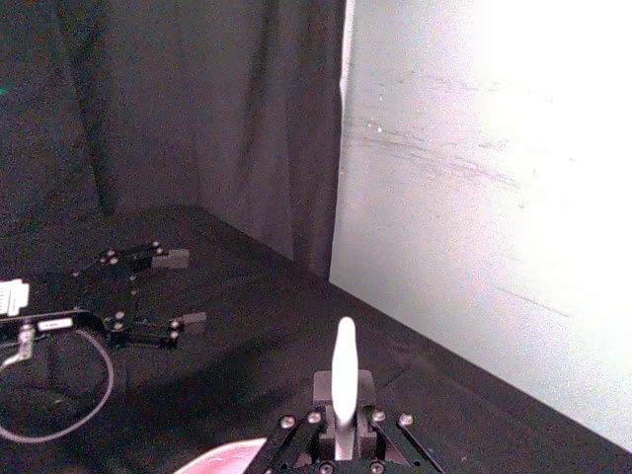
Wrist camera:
deeper of the spoon handle located at x=345, y=375 and pixel x=376, y=99: pixel x=376, y=99
measured depth of pixel x=604, y=335: 0.619 m
farthest of pixel x=185, y=38 and pixel x=529, y=416: pixel x=185, y=38
which nearer pixel x=574, y=330 or pixel x=178, y=413: pixel x=178, y=413
pixel x=224, y=68 depth value: 0.740 m
pixel x=185, y=38 to pixel x=224, y=68 straight line: 0.085 m
3D dist pixel x=604, y=335 to the spoon handle located at x=345, y=375: 0.667 m
